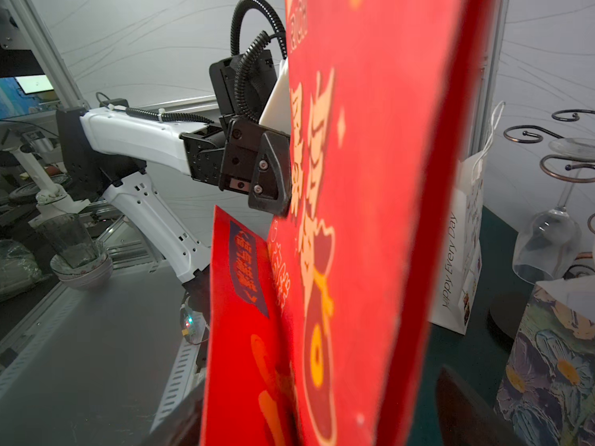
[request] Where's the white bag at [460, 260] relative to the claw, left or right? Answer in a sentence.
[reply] With the gripper as reference, the white bag at [460, 260] sits to the right.
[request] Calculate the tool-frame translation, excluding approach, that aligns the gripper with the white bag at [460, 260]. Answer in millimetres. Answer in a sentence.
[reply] The in-plane displacement from the gripper axis to the white bag at [460, 260] amounts to 221 millimetres right and 158 millimetres down.
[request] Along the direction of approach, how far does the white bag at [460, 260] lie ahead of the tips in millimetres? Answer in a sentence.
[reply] The gripper's remaining advance to be level with the white bag at [460, 260] is 326 millimetres.
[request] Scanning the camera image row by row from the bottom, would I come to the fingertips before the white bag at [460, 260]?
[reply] Yes.
